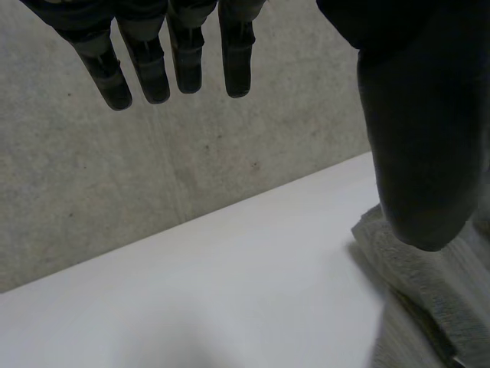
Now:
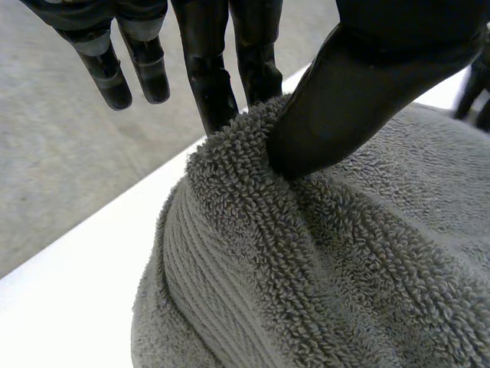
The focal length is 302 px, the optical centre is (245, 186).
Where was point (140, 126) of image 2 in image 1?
[195, 173]
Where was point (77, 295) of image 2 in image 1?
[86, 336]
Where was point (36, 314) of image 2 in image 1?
[41, 343]
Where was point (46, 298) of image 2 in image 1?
[56, 326]
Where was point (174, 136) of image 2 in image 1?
[223, 190]
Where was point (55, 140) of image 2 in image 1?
[116, 169]
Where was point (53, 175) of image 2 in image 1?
[104, 200]
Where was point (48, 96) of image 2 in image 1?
[124, 130]
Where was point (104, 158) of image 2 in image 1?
[153, 195]
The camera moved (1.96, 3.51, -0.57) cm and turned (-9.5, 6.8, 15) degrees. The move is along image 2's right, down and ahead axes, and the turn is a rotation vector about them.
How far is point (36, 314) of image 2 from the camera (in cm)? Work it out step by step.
Match in image 1: (41, 343)
Lens distortion: small
Corrected for the turn = (41, 343) rotated by (9.5, -6.8, -15) degrees = (48, 344)
Shift in y = 344 − 314 = 30 px
Pixels from centre = 344 − 186 = 158 px
Depth = (focal length × move down − pixels from centre × move ahead) / shift = (302 × 3.51 − 158 × (-0.57)) / 30 = (1060.02 − (-90.06)) / 30 = 1150.08 / 30 = 38.3 cm
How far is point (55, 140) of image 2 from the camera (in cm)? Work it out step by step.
Match in image 1: (116, 169)
Lens distortion: small
Corrected for the turn = (116, 169) rotated by (9.5, -6.8, -15) degrees = (62, 158)
Shift in y = 158 − 140 = 18 px
Pixels from centre = 158 − 186 = -28 px
Depth = (focal length × move down − pixels from centre × move ahead) / shift = (302 × 3.51 − (-28) × (-0.57)) / 18 = (1060.02 − 15.96) / 18 = 1044.06 / 18 = 58.0 cm
